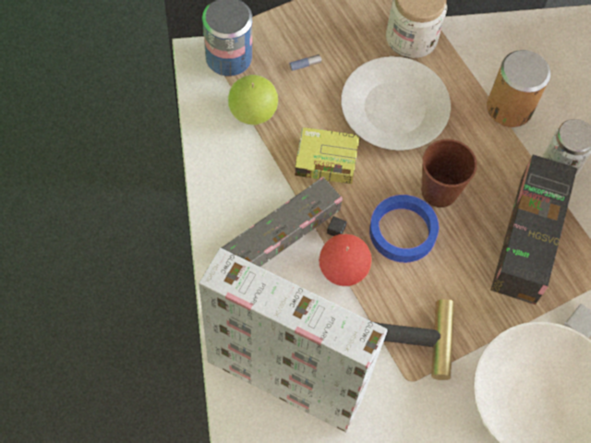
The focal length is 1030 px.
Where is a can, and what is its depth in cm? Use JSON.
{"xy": [227, 37], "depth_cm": 153.4}
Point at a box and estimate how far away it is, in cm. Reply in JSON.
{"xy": [534, 230], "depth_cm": 145.5}
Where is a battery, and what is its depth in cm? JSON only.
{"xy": [305, 62], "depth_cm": 163.2}
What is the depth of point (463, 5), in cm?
202.5
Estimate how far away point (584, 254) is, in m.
1.521
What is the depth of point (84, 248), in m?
2.497
